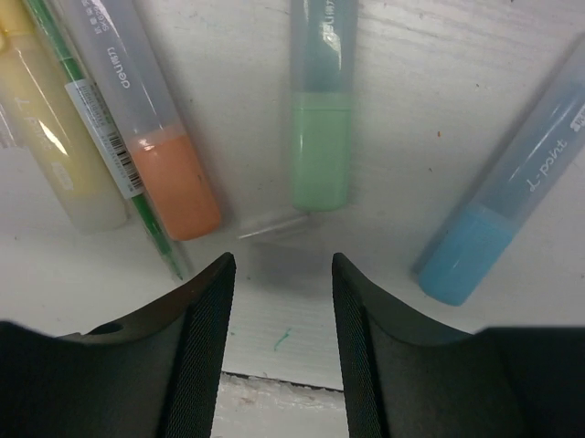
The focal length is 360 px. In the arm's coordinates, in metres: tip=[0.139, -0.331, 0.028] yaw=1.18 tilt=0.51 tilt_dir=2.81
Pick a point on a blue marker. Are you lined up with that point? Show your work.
Blue marker: pixel (549, 140)
Where the gripper would land: (281, 258)
Error right in the image ≈ 0.102 m
Error up in the image ≈ 0.058 m
Image right, in the arm's axes = (cos(yaw), sin(yaw)) = (cos(1.18), sin(1.18)) = (0.381, 0.925)
Image up, in the arm's axes = (-sin(yaw), cos(yaw)) = (-0.925, 0.381)
Move = error right × image right + error up × image up = 0.102 × (0.381, 0.925) + 0.058 × (-0.925, 0.381) = (-0.015, 0.116) m
Target = tip + move = (0.139, -0.331) + (-0.015, 0.116) = (0.124, -0.215) m
Length of the move = √((-0.015)² + 0.116²) = 0.117 m
Lined up (within 0.02 m)? 0.117 ≥ 0.02, so no
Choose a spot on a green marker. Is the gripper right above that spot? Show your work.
Green marker: pixel (324, 23)
Where the gripper would land: (281, 258)
Error right in the image ≈ 0.016 m
Error up in the image ≈ 0.096 m
Image right, in the arm's axes = (cos(yaw), sin(yaw)) = (cos(1.18), sin(1.18)) = (0.381, 0.925)
Image up, in the arm's axes = (-sin(yaw), cos(yaw)) = (-0.925, 0.381)
Move = error right × image right + error up × image up = 0.016 × (0.381, 0.925) + 0.096 × (-0.925, 0.381) = (-0.083, 0.051) m
Target = tip + move = (0.139, -0.331) + (-0.083, 0.051) = (0.056, -0.280) m
Length of the move = √((-0.083)² + 0.051²) = 0.097 m
Lined up (within 0.02 m)? 0.097 ≥ 0.02, so no
